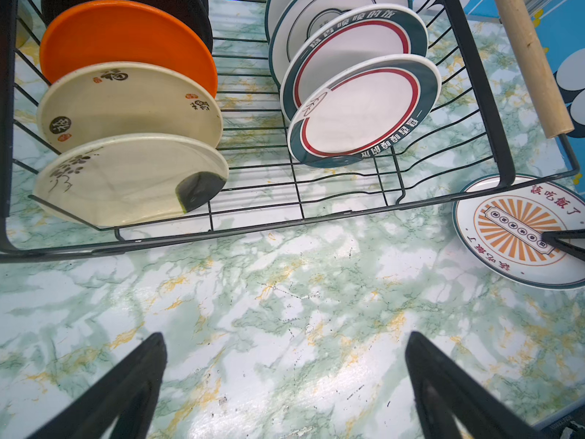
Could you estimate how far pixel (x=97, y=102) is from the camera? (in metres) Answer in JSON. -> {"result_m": 0.196}
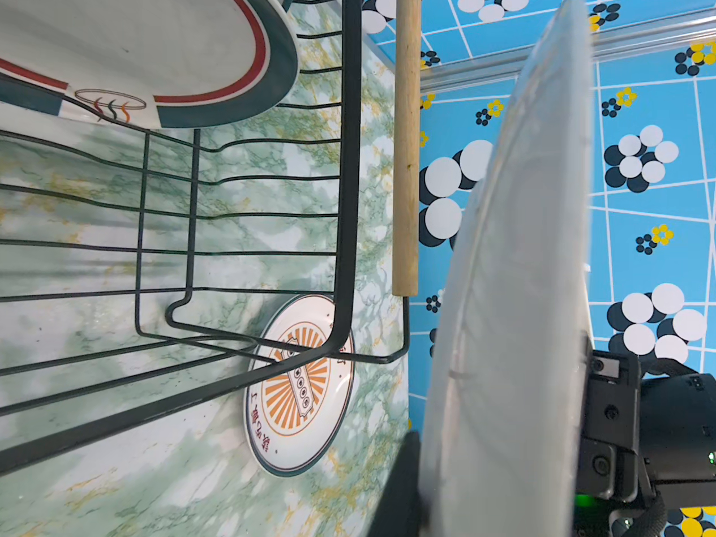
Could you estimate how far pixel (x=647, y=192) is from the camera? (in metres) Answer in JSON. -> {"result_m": 0.550}
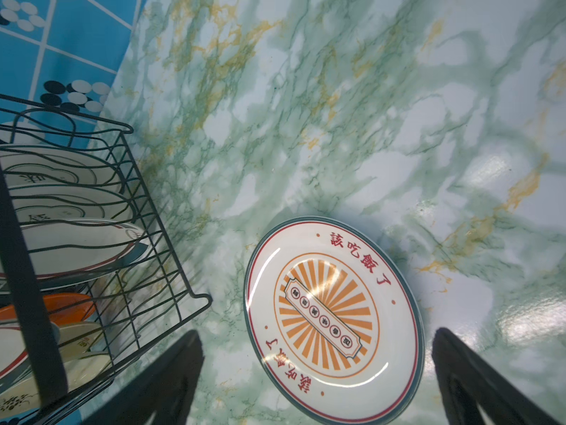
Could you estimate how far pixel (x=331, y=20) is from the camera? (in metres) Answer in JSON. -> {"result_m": 0.198}
